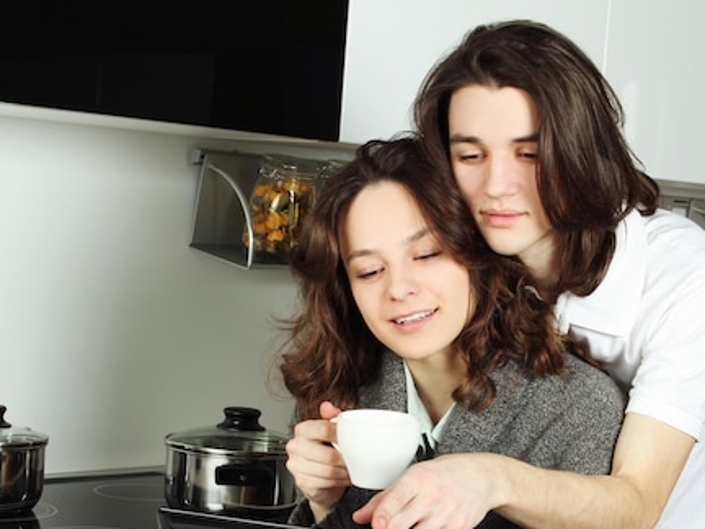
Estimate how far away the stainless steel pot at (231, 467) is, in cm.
228.7
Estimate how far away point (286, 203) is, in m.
2.596
